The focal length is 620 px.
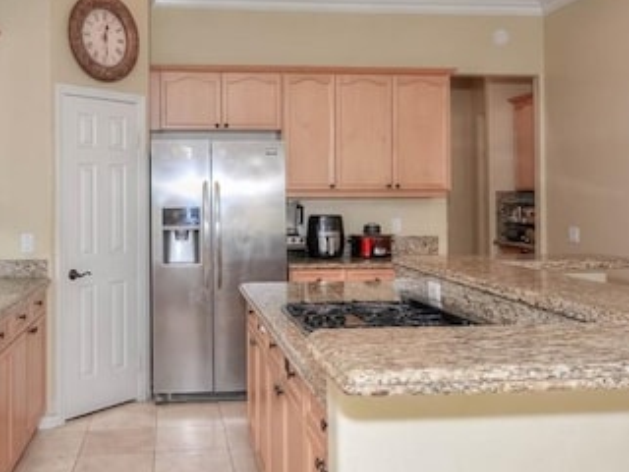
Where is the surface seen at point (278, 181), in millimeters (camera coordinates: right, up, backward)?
(-255, 370, -4140)

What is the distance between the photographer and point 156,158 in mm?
3945

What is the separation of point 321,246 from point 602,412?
3.33 m

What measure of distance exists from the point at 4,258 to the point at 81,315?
0.56 meters

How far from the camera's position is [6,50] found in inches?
131

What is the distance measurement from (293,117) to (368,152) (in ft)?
2.05

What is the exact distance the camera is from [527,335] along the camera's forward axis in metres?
1.44

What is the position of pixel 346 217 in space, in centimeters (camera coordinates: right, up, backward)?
(24, 16, -503)

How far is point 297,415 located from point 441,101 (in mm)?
3311

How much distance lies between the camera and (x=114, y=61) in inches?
148

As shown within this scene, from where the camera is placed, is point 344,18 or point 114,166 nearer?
point 114,166

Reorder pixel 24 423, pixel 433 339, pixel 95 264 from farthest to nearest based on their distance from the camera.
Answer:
pixel 95 264 → pixel 24 423 → pixel 433 339

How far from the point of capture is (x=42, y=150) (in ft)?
11.1

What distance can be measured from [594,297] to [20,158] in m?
2.97

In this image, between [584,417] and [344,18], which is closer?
[584,417]

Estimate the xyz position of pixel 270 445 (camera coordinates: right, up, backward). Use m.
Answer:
(-0.19, -0.84, -2.57)

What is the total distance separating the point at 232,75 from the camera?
4388 millimetres

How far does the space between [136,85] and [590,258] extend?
2.84 m

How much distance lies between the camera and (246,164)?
408cm

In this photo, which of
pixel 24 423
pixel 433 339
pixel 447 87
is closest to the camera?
pixel 433 339

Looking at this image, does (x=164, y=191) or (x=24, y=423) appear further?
(x=164, y=191)

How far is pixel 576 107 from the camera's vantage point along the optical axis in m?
4.79

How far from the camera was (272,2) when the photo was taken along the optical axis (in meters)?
4.66
